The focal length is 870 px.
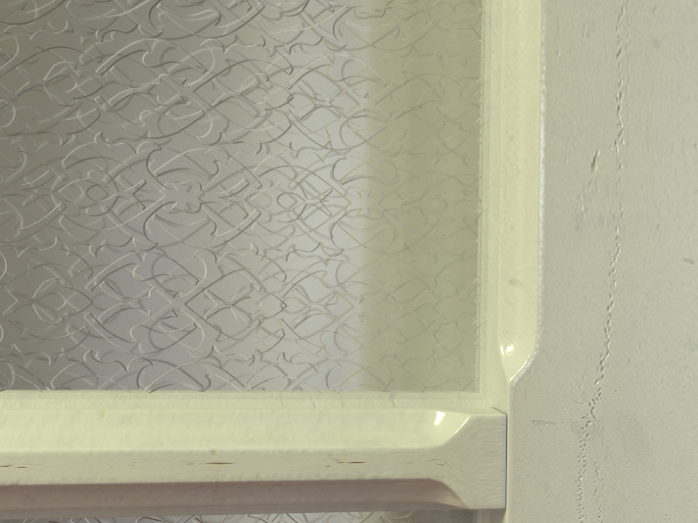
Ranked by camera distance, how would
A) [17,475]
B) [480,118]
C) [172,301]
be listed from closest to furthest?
[17,475] → [172,301] → [480,118]

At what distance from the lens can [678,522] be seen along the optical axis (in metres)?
0.31

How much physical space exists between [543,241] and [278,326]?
96 mm

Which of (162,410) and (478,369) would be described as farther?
(478,369)

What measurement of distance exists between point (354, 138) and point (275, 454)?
0.11 m

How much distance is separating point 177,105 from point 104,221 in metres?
0.05

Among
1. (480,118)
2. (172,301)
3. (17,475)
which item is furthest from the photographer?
(480,118)

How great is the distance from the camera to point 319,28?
0.30 m

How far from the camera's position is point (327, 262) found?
0.30 metres

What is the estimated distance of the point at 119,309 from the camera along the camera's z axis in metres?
0.29

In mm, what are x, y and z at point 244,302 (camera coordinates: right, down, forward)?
(-36, 14, 299)

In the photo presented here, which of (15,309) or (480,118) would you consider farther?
(480,118)

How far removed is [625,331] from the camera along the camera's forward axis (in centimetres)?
31

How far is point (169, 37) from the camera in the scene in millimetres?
292

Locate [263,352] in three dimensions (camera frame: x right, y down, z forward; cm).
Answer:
(-3, 3, 30)

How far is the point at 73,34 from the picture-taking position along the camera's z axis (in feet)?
0.94

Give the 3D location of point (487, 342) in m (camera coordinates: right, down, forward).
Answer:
(0.05, 0.03, 0.31)

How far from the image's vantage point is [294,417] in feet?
0.97

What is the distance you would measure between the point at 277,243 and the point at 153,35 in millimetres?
83

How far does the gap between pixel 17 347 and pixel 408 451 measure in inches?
5.2

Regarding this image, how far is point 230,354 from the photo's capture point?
0.98 feet

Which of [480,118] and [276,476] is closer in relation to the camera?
[276,476]

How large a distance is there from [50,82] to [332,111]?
0.10 meters
